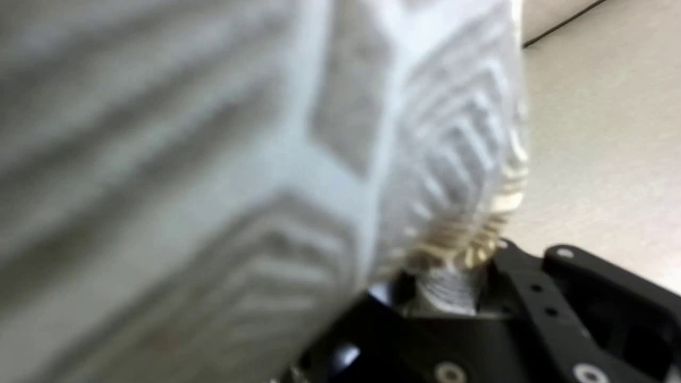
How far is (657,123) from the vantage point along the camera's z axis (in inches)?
17.13

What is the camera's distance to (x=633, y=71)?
1.531 feet

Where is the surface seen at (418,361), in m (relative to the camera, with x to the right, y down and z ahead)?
(0.014, 0.031, 0.071)

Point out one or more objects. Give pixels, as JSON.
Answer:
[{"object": "cushion", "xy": [298, 159]}]

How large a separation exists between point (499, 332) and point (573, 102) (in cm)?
47.7

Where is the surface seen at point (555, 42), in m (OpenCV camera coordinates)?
(0.291, -0.205, 0.536)

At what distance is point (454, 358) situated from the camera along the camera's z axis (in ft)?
0.238

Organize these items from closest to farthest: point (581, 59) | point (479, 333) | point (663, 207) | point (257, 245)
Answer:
point (257, 245) → point (479, 333) → point (663, 207) → point (581, 59)

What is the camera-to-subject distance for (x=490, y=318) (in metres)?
0.096

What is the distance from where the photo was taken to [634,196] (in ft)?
1.378

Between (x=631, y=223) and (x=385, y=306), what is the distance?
439mm

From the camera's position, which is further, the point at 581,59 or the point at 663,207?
the point at 581,59

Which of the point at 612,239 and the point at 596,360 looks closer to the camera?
the point at 596,360

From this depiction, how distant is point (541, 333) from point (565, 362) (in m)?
0.014

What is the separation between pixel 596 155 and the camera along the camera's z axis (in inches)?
17.46

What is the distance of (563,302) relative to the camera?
9.3 cm

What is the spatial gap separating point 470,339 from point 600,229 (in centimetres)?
41.2

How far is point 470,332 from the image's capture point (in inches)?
3.57
